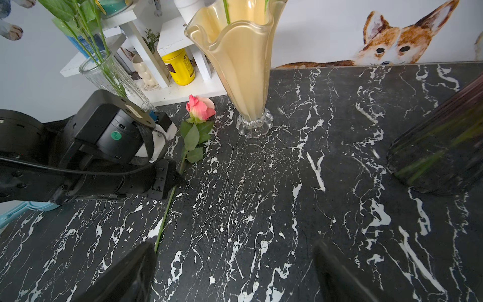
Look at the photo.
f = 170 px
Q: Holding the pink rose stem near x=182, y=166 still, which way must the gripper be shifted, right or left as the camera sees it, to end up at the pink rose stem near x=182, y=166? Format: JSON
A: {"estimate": "left"}
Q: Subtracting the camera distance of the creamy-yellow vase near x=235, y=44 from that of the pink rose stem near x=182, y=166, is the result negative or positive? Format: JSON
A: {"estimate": "positive"}
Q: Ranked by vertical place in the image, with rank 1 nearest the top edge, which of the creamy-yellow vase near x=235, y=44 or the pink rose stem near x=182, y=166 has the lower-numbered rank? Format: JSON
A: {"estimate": "the creamy-yellow vase"}
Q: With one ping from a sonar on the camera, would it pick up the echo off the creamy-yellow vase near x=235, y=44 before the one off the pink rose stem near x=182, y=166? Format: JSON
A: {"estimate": "yes"}
